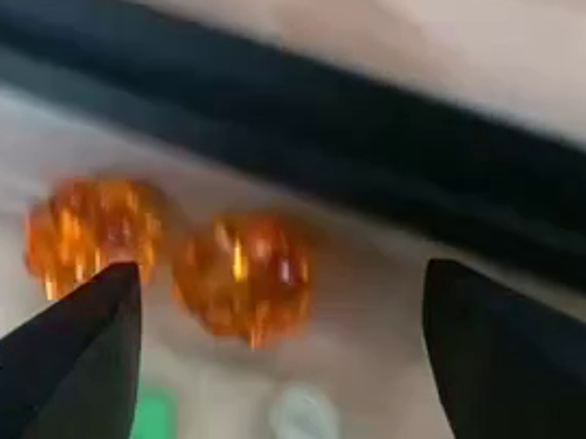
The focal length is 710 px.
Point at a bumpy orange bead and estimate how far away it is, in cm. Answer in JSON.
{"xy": [244, 264], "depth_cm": 11.7}
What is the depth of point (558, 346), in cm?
7.5
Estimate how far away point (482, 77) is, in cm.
9.9
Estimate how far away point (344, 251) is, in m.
0.120
